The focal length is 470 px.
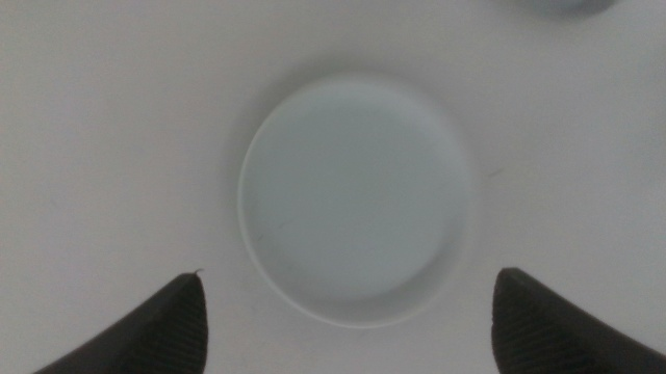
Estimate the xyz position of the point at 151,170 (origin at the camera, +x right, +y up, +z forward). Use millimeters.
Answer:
(-129, 12, 338)

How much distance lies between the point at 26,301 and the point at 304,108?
231 mm

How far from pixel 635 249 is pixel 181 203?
397 millimetres

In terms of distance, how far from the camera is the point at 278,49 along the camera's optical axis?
1.262ft

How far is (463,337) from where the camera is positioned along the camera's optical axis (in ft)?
1.225

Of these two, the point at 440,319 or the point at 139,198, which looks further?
the point at 440,319

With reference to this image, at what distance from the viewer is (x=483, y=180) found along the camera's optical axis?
405mm

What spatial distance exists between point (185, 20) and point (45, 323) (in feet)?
0.778

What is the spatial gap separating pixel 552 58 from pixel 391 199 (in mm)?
217

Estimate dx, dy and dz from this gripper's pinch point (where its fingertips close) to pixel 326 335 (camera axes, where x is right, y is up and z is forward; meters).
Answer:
(-0.009, -0.078, 0.228)

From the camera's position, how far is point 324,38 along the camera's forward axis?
1.306ft

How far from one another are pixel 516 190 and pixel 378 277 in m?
0.150

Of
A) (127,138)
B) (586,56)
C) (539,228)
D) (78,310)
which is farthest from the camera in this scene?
(586,56)

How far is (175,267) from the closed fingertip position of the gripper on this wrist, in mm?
239

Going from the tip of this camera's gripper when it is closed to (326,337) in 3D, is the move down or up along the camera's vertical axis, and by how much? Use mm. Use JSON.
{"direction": "down", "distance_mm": 79}

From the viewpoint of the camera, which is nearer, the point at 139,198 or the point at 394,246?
the point at 139,198

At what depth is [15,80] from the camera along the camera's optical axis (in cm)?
32.5

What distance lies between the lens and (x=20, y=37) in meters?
0.330

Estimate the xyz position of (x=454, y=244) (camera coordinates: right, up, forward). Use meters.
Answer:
(0.098, -0.046, 0.379)

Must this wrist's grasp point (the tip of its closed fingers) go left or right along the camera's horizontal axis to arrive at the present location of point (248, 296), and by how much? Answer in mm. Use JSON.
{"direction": "left", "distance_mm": 64}

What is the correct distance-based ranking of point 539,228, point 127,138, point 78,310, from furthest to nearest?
point 539,228 > point 127,138 > point 78,310

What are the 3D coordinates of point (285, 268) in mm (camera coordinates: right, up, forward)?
(-34, -60, 345)

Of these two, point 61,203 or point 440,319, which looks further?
point 440,319

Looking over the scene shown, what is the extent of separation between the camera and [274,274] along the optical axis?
0.342 meters

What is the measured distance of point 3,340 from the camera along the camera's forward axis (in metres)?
0.296

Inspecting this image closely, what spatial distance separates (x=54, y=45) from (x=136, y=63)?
5.5cm

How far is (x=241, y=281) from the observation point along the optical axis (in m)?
0.338
